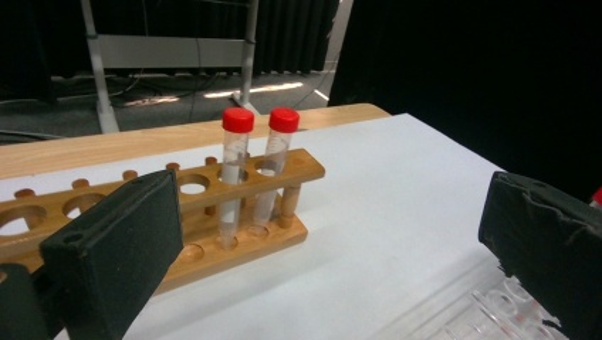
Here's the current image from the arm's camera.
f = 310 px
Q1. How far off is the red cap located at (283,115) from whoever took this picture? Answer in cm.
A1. 21.2 cm.

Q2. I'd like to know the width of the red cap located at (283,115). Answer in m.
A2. 0.020 m.

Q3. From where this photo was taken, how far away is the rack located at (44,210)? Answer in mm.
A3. 168 mm.

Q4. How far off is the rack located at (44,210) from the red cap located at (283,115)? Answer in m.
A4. 0.149 m.

